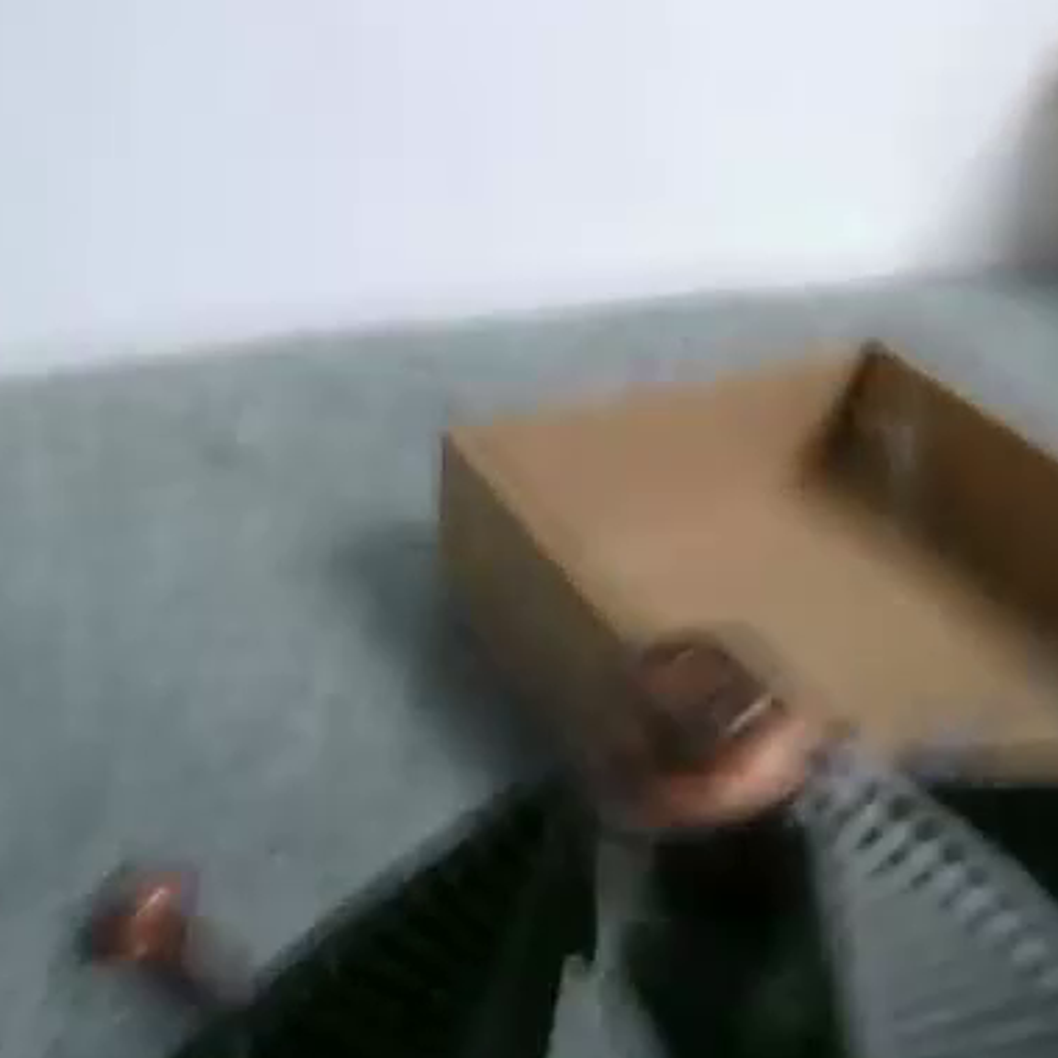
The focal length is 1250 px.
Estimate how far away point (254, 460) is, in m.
0.41
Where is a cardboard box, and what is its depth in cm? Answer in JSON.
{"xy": [939, 583], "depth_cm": 39.0}
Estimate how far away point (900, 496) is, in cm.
40.8
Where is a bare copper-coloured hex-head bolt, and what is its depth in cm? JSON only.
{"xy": [143, 925], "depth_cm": 25.5}
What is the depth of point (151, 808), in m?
0.28
